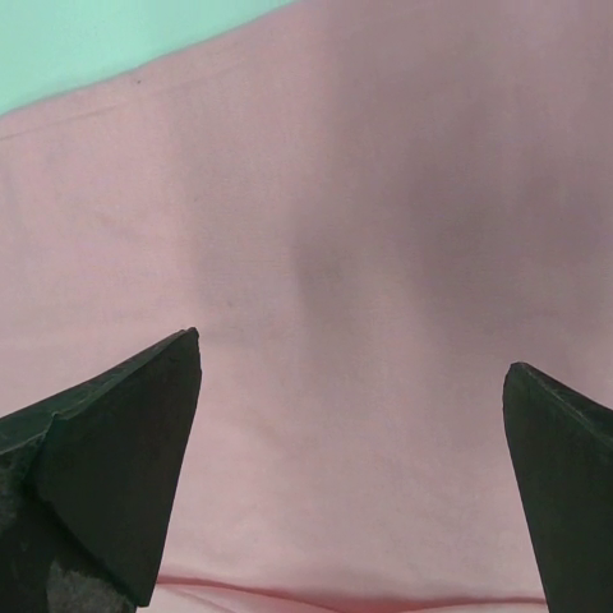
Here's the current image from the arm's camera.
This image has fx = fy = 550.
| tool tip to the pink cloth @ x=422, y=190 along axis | 0.07 m. |
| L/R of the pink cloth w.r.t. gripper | Right. |
